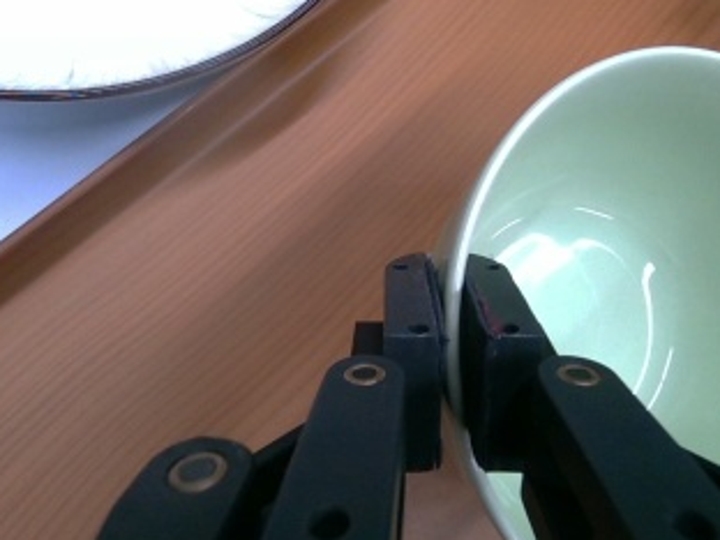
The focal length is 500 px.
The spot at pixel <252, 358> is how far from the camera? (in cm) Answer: 14.2 centimetres
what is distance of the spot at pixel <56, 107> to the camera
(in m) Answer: 0.142 metres
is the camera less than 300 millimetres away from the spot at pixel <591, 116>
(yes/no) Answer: yes
